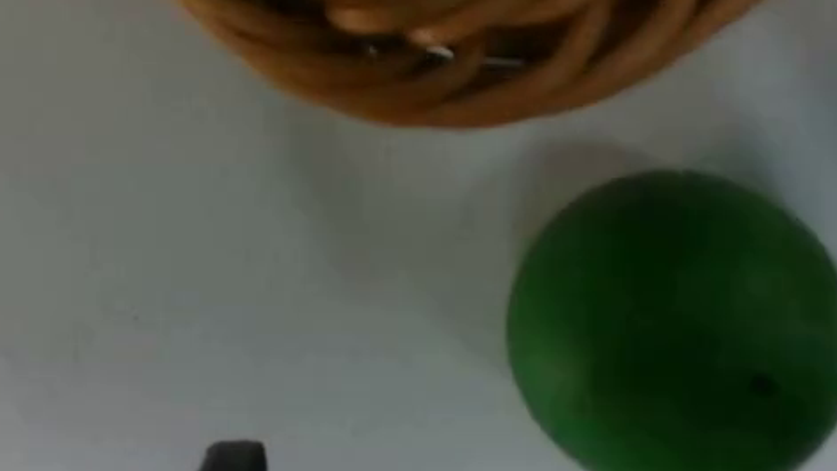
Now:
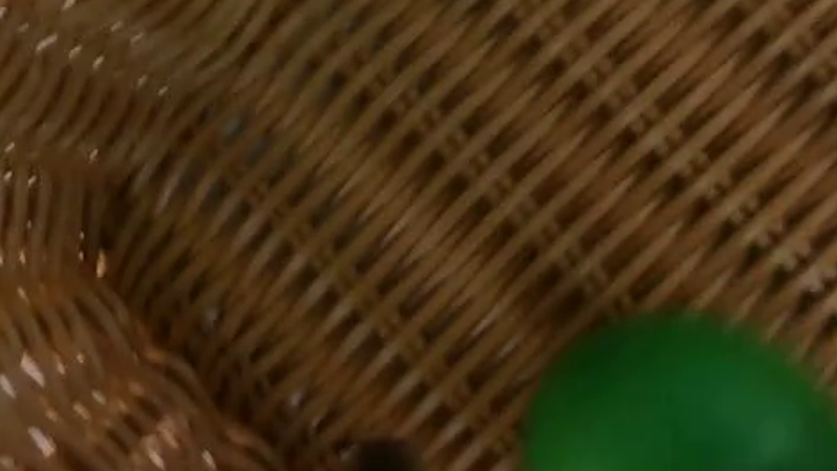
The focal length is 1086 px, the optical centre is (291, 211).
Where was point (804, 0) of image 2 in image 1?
out of view
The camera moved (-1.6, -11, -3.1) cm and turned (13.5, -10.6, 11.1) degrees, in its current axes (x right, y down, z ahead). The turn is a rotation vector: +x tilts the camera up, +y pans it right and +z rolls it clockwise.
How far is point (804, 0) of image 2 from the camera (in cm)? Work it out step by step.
In image 1: out of view, so can't triangulate
Depth by eye ≈ 18.0 cm
